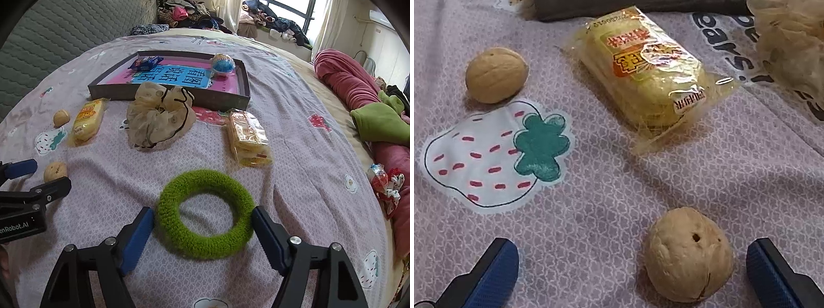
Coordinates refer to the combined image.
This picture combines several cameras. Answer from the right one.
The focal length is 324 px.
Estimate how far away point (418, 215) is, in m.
0.12
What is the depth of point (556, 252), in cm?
11.8
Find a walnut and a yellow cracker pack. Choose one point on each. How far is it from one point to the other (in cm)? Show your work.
Walnut: at (688, 254), depth ≈ 10.3 cm
Yellow cracker pack: at (651, 67), depth ≈ 14.1 cm
Difference across the image ≈ 7.3 cm
Depth difference = 14.1 − 10.3 = 3.8 cm
Distance = √(difference across the image² + depth difference²) = √(7.3² + 3.8²) = 8.2 cm
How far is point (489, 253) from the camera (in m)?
0.10
